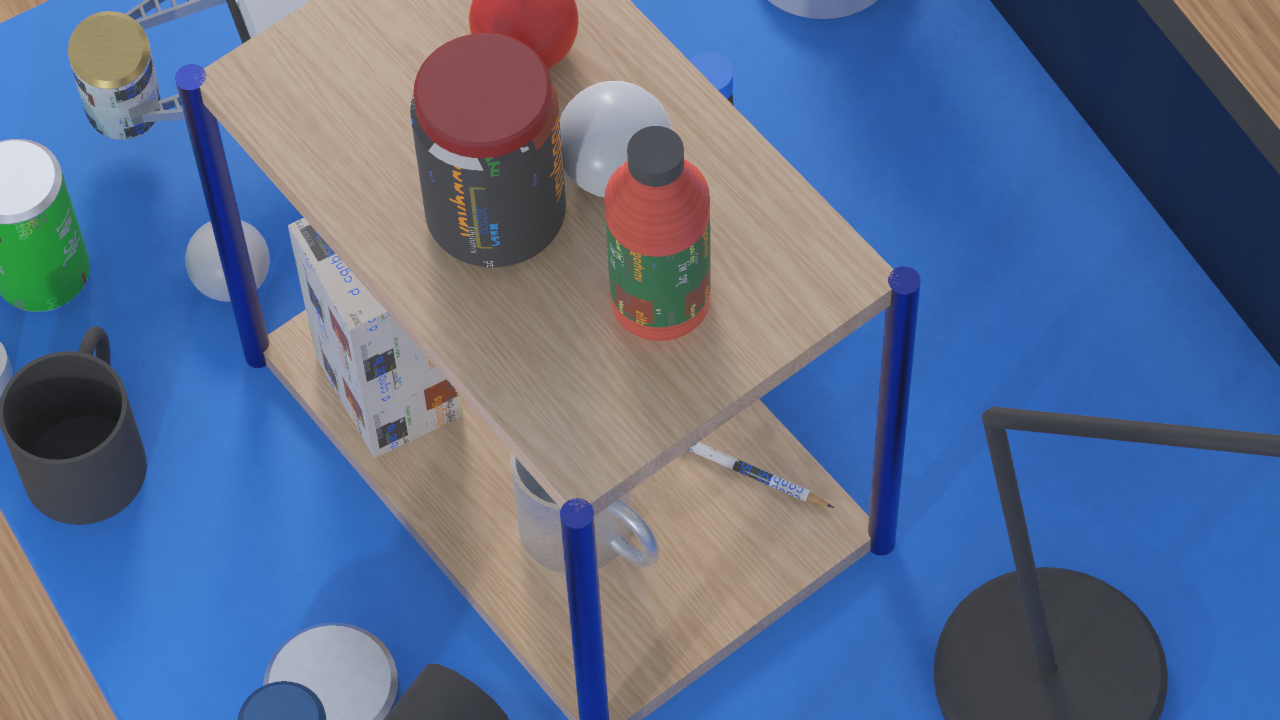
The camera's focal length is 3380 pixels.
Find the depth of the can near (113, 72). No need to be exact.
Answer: 2.2 metres
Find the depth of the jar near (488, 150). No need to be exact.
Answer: 1.8 metres
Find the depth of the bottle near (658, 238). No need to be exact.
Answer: 1.8 metres
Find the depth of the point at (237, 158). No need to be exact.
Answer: 2.4 metres
